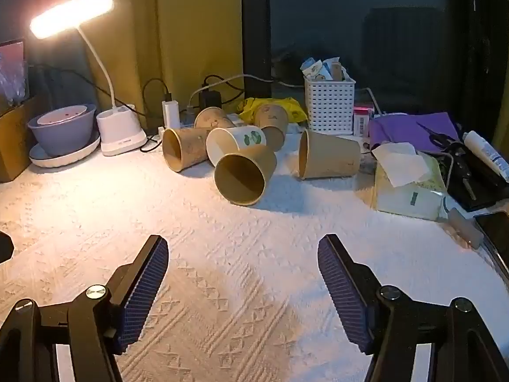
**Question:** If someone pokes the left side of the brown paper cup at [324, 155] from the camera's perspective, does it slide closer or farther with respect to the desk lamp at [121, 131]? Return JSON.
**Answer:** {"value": "farther"}

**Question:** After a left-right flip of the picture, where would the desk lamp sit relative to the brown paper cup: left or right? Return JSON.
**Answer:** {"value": "right"}

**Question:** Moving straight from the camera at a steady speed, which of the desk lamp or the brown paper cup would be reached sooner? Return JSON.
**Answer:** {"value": "the brown paper cup"}

